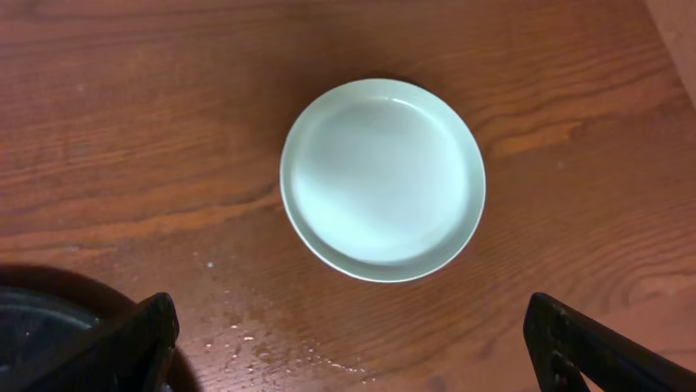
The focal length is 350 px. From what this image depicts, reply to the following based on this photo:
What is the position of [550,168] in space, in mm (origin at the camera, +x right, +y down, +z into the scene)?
(220, -28, 374)

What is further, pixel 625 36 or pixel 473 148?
pixel 625 36

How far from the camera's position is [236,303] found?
1.003ft

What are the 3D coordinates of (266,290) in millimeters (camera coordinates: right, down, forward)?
(-69, 84, 312)

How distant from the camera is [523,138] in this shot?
1.239ft

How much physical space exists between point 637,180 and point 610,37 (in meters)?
0.179

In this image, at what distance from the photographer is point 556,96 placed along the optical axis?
1.296ft

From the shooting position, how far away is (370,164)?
342 millimetres

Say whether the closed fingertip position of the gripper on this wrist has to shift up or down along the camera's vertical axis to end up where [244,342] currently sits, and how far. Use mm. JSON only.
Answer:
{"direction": "down", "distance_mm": 91}

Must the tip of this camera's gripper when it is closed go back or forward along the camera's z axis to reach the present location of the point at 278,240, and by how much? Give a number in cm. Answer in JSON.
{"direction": "forward", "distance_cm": 22.7}

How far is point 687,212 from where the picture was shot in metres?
0.385

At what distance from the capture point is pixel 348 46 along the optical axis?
373 millimetres

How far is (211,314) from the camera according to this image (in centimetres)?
30.1

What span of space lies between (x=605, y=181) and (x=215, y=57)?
1.413 ft

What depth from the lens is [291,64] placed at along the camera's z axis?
36.0 centimetres

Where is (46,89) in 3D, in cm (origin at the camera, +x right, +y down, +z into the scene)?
(-27.4, -9.6, 32.1)

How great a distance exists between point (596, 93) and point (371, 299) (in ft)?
1.152

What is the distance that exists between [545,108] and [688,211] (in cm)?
19.4

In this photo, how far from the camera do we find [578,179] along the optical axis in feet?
1.235

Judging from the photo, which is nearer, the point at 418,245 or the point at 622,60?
the point at 418,245

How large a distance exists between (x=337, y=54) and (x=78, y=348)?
1.153ft

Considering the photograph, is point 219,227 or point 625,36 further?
point 625,36

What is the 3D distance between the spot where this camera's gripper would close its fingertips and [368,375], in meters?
0.247

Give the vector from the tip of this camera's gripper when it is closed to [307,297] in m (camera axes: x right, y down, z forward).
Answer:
(-0.033, 0.057, 0.220)

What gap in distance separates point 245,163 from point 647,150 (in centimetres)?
44.2
